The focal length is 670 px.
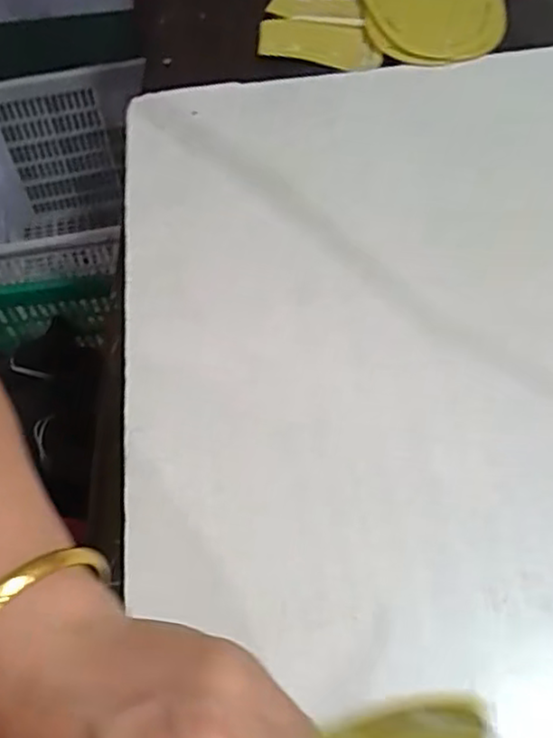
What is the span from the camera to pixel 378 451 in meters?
0.31

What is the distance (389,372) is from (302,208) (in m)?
0.12

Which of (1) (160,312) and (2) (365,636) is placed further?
(1) (160,312)

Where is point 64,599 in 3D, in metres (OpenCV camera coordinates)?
(-0.069, 0.075, 0.209)

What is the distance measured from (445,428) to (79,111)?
1216 mm

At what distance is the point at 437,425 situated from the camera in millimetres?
314

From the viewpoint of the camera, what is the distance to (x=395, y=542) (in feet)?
0.92

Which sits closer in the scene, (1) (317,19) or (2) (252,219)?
(2) (252,219)

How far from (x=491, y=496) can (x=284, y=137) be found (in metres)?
0.26

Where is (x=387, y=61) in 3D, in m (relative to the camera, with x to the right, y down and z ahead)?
(0.073, -0.200, 0.467)

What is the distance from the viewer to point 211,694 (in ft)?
0.58

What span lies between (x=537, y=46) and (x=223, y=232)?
25.7cm

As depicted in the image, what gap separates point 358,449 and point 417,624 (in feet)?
0.27

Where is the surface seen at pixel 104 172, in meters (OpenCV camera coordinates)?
(-0.359, -0.400, 1.426)

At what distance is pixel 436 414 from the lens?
12.52 inches

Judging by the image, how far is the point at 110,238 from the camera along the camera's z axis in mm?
1051

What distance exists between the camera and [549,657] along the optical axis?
250 mm

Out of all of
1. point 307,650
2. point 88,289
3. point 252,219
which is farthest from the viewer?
point 88,289

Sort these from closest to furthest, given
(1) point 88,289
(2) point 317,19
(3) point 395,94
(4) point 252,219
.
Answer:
(4) point 252,219 → (3) point 395,94 → (2) point 317,19 → (1) point 88,289

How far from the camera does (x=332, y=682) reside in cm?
24.5

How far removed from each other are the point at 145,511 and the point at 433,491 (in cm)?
12.7

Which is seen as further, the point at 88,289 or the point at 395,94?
the point at 88,289

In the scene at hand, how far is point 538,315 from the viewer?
0.34 metres
